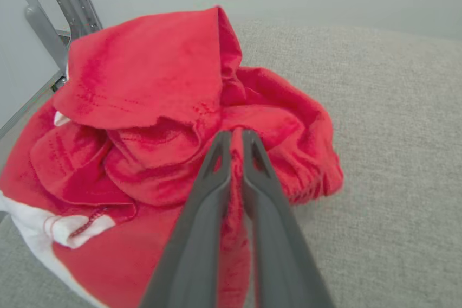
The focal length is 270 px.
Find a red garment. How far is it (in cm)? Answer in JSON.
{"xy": [141, 73], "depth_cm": 14.9}
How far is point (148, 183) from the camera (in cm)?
13.4
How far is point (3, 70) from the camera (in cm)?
53.5
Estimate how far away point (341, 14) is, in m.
0.534
